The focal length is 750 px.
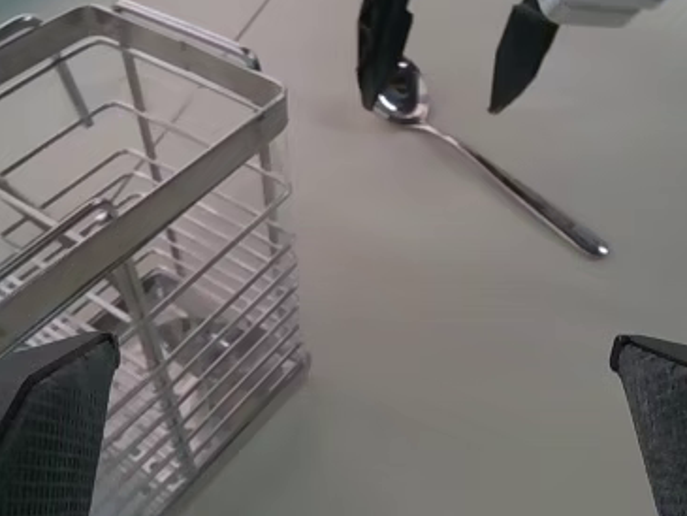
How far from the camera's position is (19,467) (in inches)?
2.61

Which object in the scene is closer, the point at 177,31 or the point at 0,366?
the point at 0,366

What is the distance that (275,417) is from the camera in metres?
0.281

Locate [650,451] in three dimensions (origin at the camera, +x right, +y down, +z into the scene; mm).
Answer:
(39, 25, 95)

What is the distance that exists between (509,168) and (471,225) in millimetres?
46

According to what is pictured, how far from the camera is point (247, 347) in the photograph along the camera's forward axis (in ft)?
0.912

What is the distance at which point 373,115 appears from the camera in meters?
0.407

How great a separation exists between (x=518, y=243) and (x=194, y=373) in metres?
0.160

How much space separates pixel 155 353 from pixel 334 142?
0.217 m

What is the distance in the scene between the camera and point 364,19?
1.137 ft

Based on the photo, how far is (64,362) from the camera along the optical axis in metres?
0.083

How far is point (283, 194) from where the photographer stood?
8.86 inches

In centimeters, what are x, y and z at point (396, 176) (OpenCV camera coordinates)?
(2.5, -4.0, 37.5)

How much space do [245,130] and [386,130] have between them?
218 millimetres

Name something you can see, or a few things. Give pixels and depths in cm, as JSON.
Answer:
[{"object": "metal spoon", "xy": [488, 170], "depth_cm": 37.3}]

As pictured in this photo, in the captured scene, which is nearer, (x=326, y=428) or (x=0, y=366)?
(x=0, y=366)

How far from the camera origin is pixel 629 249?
34.1 cm
